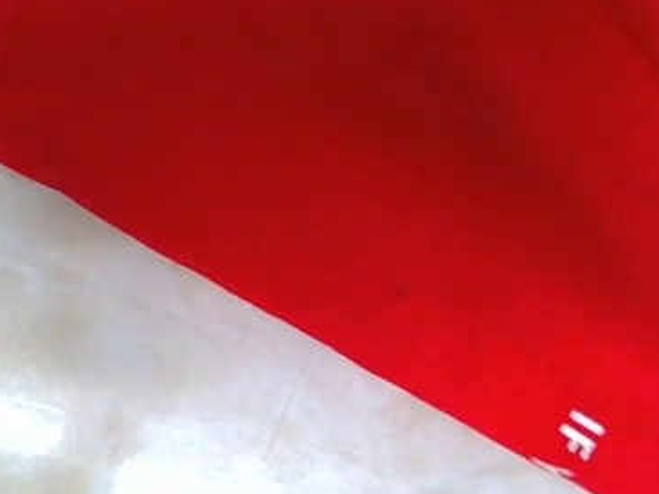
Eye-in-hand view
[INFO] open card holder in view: No
[INFO] red hem pixel: column 433, row 62
